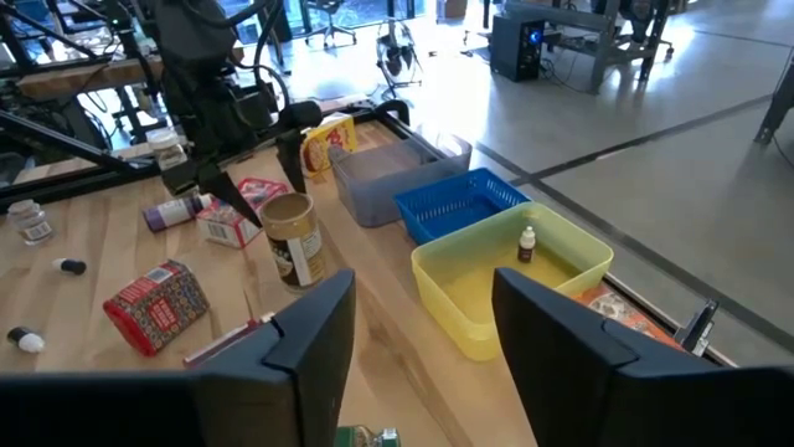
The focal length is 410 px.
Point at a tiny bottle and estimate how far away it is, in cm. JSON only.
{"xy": [527, 245], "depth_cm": 48.5}
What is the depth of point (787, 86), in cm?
212.3
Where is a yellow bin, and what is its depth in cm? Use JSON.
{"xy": [483, 311], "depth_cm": 44.8}
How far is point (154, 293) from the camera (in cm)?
41.3
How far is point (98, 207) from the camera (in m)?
0.680
